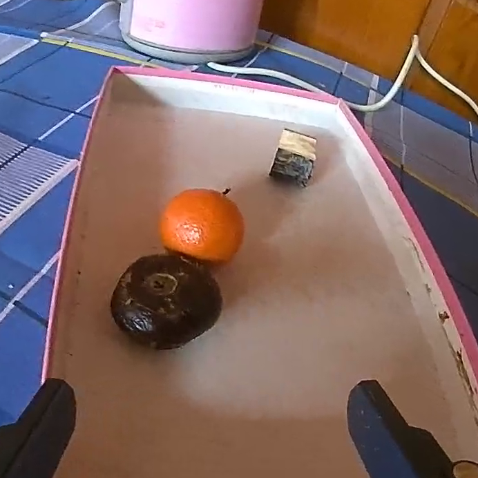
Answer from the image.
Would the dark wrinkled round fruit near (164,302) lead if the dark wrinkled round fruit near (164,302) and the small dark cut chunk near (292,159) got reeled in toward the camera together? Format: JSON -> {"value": "yes"}
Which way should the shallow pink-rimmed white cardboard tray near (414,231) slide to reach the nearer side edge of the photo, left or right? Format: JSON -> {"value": "right"}
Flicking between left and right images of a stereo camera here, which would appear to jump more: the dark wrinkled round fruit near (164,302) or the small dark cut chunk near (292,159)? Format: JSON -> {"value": "the dark wrinkled round fruit"}
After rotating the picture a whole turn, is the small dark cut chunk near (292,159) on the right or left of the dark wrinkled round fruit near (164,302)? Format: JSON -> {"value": "right"}
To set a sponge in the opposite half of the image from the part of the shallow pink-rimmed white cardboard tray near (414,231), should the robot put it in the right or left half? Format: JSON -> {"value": "left"}
